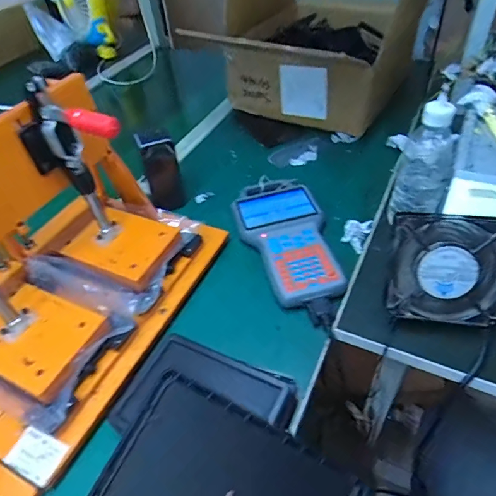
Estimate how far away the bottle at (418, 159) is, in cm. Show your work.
Edge pixels: (444, 93), (413, 212)
Actual size: about 15.7 cm
Size in pixels = sqrt((444 - 413)^2 + (212 - 93)^2) = 123 px
Focal length: about 390 px
Distance = focal length * actual size / size in pixels = 390 * 15.7 / 123 = 49.8 cm
